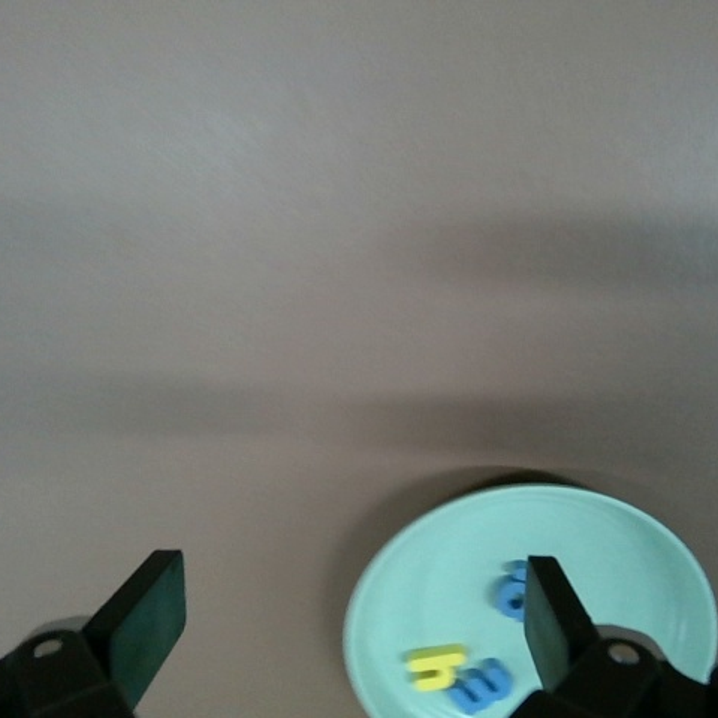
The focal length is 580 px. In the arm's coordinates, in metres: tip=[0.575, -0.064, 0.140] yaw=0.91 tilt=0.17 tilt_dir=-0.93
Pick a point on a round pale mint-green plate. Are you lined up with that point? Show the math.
Round pale mint-green plate: at (425, 591)
Going straight down, the gripper lands at: (385, 412)
Error right in the image ≈ 0.021 m
Error up in the image ≈ -0.109 m
Image right, in the arm's axes = (cos(yaw), sin(yaw)) = (cos(0.91), sin(0.91)) = (0.614, 0.790)
Image up, in the arm's axes = (-sin(yaw), cos(yaw)) = (-0.790, 0.614)
Move = error right × image right + error up × image up = 0.021 × (0.614, 0.790) + (-0.109) × (-0.790, 0.614) = (0.099, -0.050) m
New position = tip + move = (0.575, -0.064) + (0.099, -0.050) = (0.674, -0.114) m
Distance to move = √(0.099² + (-0.050)²) = 0.111 m
Lined up (within 0.02 m)? 0.111 ≥ 0.02, so no
